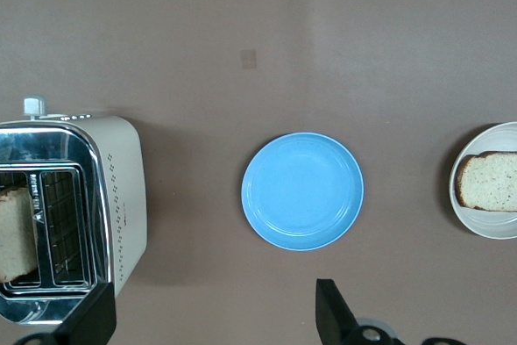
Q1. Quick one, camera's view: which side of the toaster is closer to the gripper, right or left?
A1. Right

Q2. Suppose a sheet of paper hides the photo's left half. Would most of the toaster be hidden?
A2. Yes

